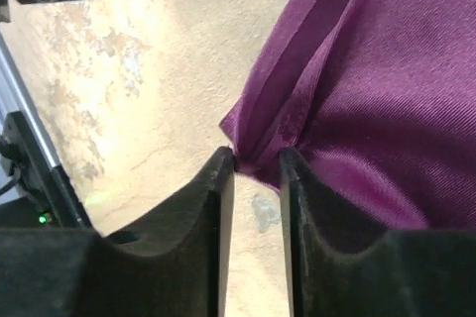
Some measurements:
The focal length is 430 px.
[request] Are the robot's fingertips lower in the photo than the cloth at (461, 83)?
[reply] Yes.
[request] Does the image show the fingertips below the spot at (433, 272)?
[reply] No.
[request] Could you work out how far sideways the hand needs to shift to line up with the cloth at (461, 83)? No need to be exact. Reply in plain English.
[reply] With respect to the gripper tips, the lateral displacement of the cloth is 54 mm right.
